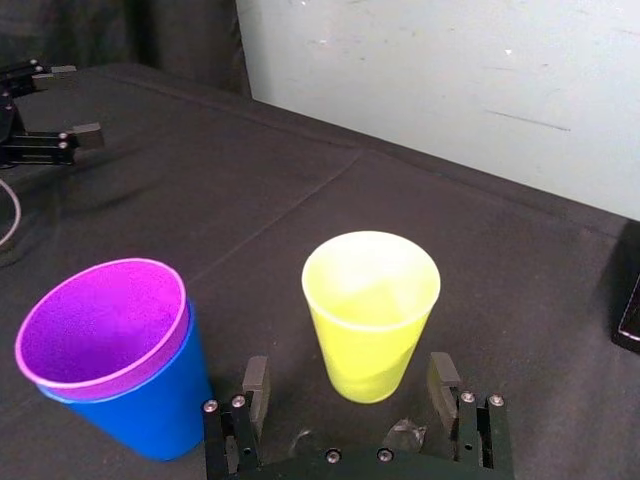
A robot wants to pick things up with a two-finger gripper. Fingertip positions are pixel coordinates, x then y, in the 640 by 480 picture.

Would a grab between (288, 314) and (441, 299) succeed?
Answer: Yes

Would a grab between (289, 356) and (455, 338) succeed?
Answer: Yes

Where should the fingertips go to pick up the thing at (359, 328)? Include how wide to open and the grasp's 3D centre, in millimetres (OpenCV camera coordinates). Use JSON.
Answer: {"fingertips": [[287, 308], [451, 321]], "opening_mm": 84, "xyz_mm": [22, 35, 203]}

